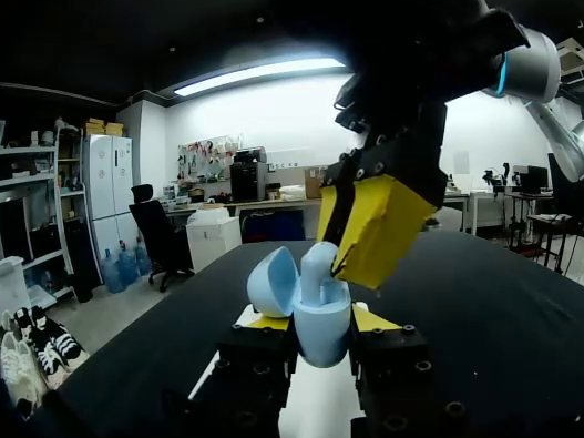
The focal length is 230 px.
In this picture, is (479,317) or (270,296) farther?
(479,317)

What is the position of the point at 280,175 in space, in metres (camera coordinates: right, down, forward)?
(-0.152, -0.565, 3.042)

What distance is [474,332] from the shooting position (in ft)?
0.571

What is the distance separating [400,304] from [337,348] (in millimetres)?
230

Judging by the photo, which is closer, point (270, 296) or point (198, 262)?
point (270, 296)

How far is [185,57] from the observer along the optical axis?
263.2 centimetres

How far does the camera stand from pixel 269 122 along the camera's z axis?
307.8 centimetres

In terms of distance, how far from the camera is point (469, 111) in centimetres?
246.3

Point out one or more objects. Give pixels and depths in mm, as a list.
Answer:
- earbud case [325, 347]: 86 mm

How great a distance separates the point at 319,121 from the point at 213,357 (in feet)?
10.281

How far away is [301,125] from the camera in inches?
118.02

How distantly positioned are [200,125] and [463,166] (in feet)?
12.405

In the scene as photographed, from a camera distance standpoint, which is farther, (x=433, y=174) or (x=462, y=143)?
(x=462, y=143)

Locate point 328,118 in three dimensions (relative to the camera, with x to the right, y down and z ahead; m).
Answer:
(0.461, -1.360, 2.918)

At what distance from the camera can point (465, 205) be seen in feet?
6.514

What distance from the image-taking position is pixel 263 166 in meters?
2.736

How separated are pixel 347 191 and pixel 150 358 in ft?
0.883

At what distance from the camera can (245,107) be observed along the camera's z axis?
3.126 metres
